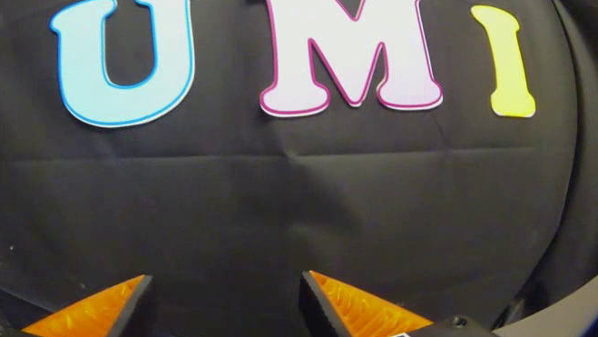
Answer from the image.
The distance from the camera to the point at (28,84) is 39 centimetres.
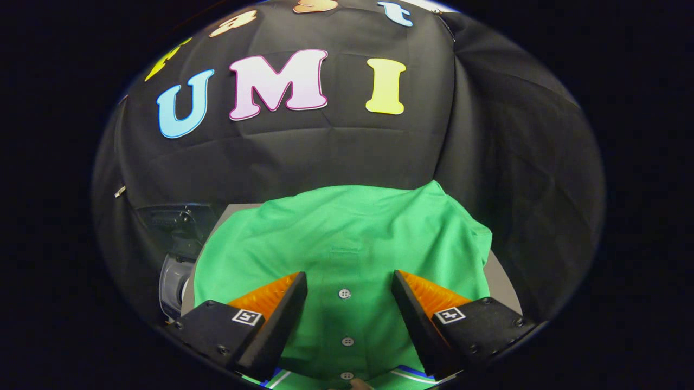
The distance from the camera to the point at (307,148) is 61 centimetres.
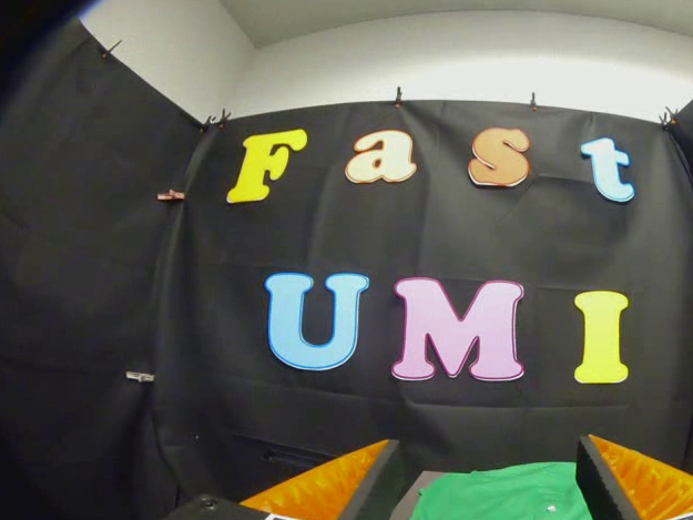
The distance from the camera to the point at (539,228) is 93 centimetres.
